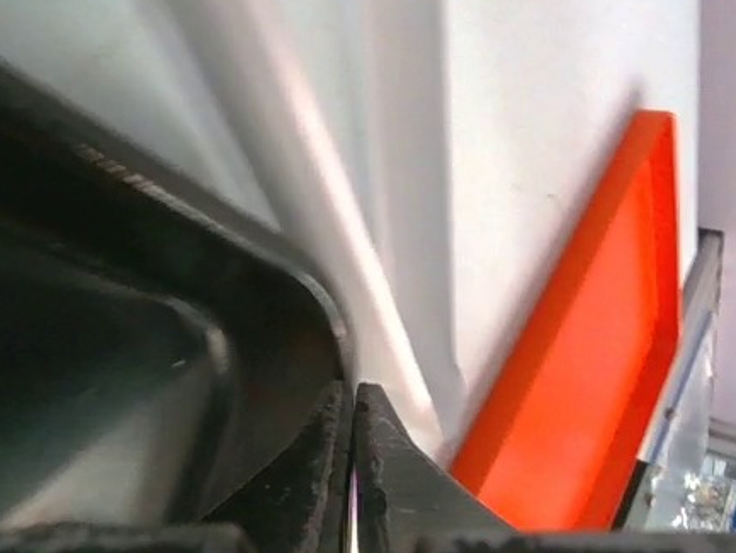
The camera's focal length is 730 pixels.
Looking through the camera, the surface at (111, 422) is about 126 mm away.
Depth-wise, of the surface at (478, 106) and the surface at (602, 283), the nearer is the surface at (478, 106).
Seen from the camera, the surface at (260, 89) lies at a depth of 141 mm.
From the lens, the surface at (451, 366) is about 235 mm away.
